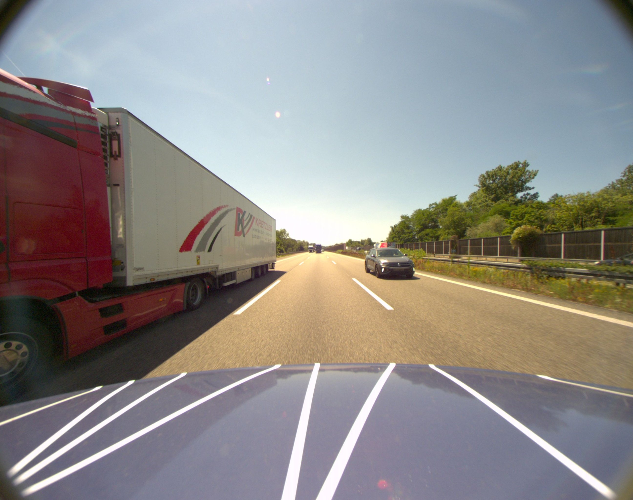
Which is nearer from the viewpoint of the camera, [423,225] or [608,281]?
[608,281]

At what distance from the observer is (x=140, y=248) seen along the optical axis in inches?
160

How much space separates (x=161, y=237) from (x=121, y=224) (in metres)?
0.71

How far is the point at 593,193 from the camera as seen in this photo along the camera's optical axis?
31.4m

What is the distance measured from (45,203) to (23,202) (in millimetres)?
196

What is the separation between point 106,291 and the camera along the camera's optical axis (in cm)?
344

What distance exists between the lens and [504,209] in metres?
46.7

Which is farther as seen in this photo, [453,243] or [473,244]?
[453,243]

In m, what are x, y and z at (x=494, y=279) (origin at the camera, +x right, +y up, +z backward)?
(8.00, -1.21, -10.06)

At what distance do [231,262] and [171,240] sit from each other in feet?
11.1

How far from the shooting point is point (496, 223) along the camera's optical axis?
43.1 m

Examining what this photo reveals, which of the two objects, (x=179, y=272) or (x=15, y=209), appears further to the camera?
(x=179, y=272)

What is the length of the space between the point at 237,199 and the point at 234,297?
4.00 metres

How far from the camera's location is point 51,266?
276 cm

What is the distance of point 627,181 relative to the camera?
57.7 meters

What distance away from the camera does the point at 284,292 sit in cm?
865

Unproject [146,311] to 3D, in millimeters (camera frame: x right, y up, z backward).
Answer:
(-3258, -1116, -4229)

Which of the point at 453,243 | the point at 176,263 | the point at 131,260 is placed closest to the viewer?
the point at 131,260

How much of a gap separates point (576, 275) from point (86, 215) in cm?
1226

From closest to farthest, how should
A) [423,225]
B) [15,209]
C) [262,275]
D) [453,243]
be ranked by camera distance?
[15,209] < [262,275] < [453,243] < [423,225]

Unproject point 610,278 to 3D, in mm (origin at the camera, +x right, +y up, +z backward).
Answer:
(8236, -719, -6248)

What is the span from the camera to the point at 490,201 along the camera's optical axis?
6633 cm

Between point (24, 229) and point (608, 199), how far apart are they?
177 feet
